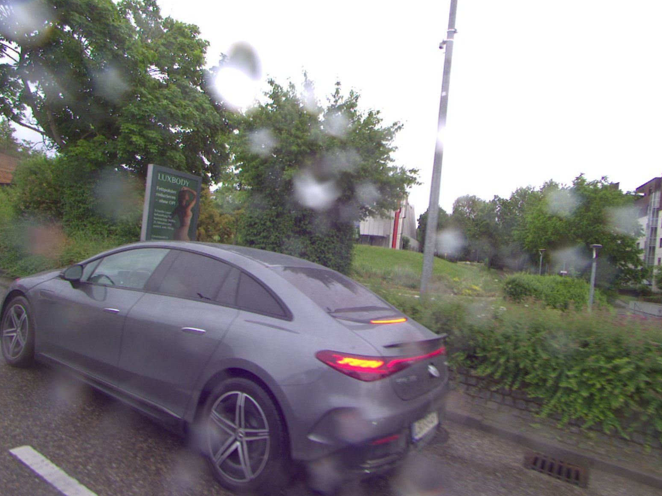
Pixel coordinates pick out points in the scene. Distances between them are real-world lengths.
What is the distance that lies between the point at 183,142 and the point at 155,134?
243 centimetres

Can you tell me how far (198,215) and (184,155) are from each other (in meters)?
3.89

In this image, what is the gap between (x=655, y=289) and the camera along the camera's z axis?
59.7m

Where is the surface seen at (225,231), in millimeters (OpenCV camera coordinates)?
(-2987, -444, 11954)

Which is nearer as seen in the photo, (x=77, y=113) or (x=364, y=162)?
(x=364, y=162)

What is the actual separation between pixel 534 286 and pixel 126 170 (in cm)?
2576

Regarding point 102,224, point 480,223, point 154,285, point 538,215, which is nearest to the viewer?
point 154,285

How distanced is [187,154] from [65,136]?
479 cm

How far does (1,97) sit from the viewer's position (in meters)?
15.8

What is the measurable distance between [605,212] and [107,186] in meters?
39.0

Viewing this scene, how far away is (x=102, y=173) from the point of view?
12.2 meters

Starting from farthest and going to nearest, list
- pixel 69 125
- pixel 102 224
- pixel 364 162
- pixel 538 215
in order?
1. pixel 538 215
2. pixel 69 125
3. pixel 102 224
4. pixel 364 162

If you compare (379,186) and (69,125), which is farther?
(69,125)

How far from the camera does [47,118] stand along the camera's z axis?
1381 cm

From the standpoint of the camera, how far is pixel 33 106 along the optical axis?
13654 millimetres

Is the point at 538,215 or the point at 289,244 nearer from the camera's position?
the point at 289,244

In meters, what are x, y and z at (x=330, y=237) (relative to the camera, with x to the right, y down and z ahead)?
(-0.01, -0.22, 9.00)

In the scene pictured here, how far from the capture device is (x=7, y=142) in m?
66.5

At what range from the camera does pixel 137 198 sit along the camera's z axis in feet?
38.4

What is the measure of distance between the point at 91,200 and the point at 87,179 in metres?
1.51

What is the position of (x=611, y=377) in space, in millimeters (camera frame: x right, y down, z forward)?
(2939, 1304, 4340)

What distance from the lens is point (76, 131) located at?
1329cm

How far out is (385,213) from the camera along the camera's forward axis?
28.7ft
